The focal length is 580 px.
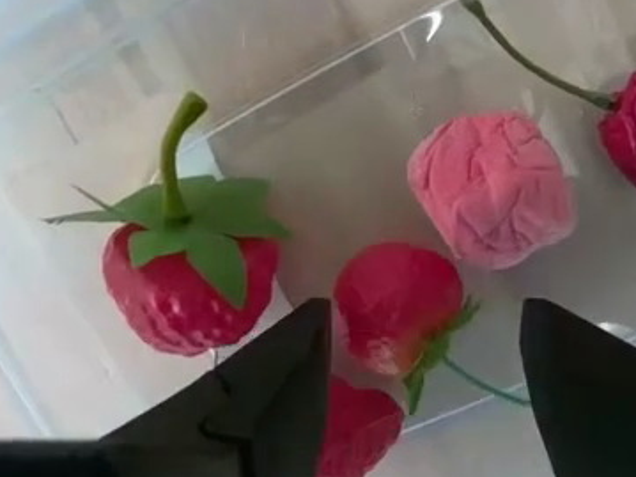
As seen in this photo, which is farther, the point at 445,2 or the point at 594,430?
the point at 445,2

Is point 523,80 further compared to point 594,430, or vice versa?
point 523,80

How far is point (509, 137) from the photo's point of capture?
0.103 metres

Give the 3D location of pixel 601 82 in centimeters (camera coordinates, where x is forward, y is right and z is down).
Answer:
(11.0, 5.8, -3.2)

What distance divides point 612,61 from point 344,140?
5.7 centimetres

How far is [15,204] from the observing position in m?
0.143

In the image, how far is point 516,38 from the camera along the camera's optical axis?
0.369 feet

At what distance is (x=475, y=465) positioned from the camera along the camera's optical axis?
13.4 cm

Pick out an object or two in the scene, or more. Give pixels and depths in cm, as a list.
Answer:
- pale pink crinkled berry (489, 187): 10.0 cm
- small strawberry (399, 304): 10.8 cm
- green leafy cap (220, 265): 10.4 cm
- long stem (534, 64): 11.2 cm

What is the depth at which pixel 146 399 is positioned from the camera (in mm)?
147

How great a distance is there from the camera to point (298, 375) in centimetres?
7.8

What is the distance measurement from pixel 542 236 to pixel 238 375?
0.061 meters

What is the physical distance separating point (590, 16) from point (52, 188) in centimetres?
12.4

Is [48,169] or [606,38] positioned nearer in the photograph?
[606,38]

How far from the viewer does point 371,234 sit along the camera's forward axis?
12.6 cm

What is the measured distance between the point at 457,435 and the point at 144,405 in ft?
0.252

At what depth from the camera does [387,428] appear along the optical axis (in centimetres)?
11.6

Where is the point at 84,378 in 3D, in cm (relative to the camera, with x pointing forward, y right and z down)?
(14.9, -5.7, 3.5)
